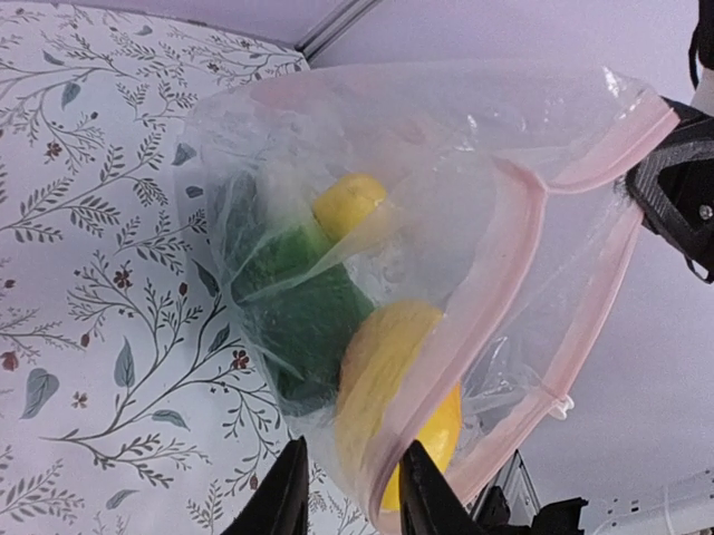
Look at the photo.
**Question:** Which is closest to the camera between the spot at (176, 326) and the spot at (659, 216)?
**Answer:** the spot at (659, 216)

**Question:** Next: the spot at (109, 521) or the spot at (249, 354), which is closer to the camera?
**Answer:** the spot at (109, 521)

**Question:** The spot at (636, 269) — depth?
**Answer:** 41.4 cm

**Question:** how far is it the spot at (256, 317) to the spot at (176, 326)
**Answer:** 5.8 cm

**Question:** How far from the spot at (659, 216) is the spot at (249, 354)?
**Answer:** 27.7 cm

**Question:** how far the spot at (191, 378) from the spot at (636, 269)
**Answer:** 52.7 cm

**Question:** So how far away from us is the spot at (191, 378) in this picture?
**Answer:** 23.9 cm

**Question:** Need depth of the spot at (256, 317) from the camera.
**Answer:** 26.1 cm

